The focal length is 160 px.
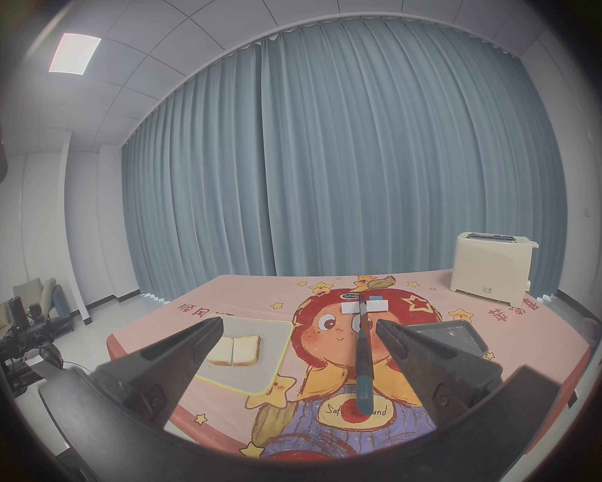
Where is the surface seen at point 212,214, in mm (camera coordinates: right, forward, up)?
(-821, 1384, 253)

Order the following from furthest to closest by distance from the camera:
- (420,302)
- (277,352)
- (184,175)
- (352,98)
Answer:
(184,175) → (352,98) → (420,302) → (277,352)

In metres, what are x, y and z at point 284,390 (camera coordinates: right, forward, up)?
(-0.026, 0.193, -0.226)

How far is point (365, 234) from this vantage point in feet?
3.392

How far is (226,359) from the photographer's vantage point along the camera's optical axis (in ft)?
0.810

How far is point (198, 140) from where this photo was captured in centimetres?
125.7

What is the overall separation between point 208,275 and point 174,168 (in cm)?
123.5

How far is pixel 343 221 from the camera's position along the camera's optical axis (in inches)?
42.04

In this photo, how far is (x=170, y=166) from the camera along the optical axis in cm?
142.0

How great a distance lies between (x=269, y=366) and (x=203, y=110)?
1981 mm

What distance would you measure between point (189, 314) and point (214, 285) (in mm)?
231

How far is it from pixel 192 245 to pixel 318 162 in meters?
1.463

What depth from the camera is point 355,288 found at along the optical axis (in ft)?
1.665

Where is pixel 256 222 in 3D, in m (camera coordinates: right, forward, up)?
(-0.342, 1.210, 0.149)

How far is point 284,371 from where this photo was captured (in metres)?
0.231

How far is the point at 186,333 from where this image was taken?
0.063 metres

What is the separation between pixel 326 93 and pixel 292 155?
1.793ft

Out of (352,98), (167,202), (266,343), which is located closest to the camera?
(266,343)

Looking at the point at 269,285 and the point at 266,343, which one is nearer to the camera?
the point at 266,343

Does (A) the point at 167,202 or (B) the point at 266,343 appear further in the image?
(A) the point at 167,202

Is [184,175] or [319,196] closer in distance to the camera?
[319,196]

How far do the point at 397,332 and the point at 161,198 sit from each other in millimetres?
2326

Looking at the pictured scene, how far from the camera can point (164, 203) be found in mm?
1540
